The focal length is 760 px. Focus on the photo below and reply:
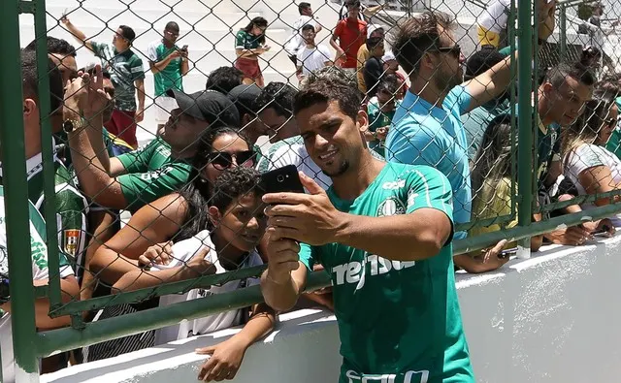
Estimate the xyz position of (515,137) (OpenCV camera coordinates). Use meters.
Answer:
(0.88, -0.23, 3.27)

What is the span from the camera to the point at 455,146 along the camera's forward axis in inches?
120

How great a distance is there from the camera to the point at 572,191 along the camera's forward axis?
12.5 ft

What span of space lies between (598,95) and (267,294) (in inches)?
125

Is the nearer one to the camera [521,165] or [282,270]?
[282,270]

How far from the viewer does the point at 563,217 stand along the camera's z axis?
352 centimetres

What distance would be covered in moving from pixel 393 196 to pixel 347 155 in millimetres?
184

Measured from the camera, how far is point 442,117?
10.2 feet

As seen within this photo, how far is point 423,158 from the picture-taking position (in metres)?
2.91

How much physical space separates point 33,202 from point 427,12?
178 centimetres

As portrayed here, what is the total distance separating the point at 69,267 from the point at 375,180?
94 cm

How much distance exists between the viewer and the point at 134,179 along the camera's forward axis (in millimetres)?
3020

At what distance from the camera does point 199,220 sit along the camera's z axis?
2.76 meters

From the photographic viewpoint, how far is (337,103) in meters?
2.27

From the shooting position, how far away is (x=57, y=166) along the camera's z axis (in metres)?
2.73

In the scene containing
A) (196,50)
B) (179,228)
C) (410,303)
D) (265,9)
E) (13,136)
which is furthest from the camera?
(265,9)

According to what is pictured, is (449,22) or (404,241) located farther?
(449,22)

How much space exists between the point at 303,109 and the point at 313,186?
1.01 ft

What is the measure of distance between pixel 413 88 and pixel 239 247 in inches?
44.4

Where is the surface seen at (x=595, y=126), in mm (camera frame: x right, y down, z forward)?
(1557, -356, 4164)

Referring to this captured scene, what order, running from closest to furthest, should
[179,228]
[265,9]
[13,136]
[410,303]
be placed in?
[13,136] < [410,303] < [179,228] < [265,9]

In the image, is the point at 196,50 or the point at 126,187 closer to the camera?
the point at 126,187

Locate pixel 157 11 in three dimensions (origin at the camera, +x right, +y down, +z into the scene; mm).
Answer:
(-2394, -2827, 11930)
